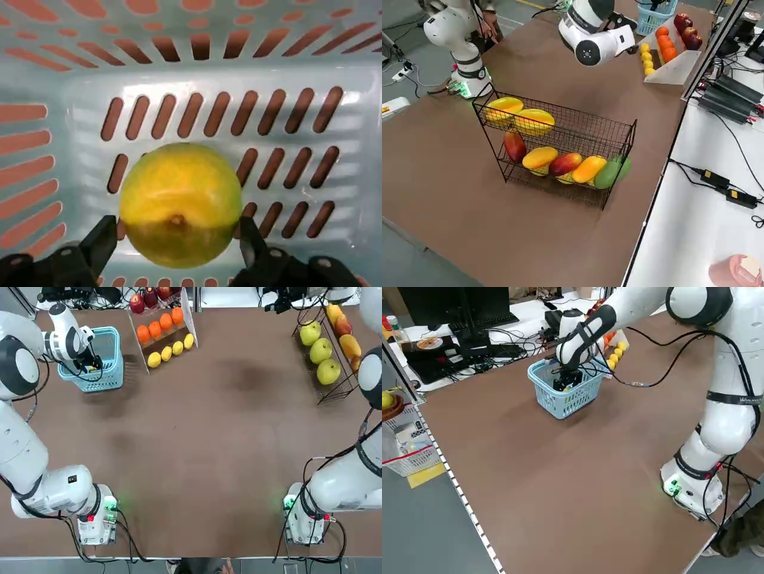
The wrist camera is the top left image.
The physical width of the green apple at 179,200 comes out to 7.4 centimetres.
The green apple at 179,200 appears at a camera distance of 12.5 centimetres.
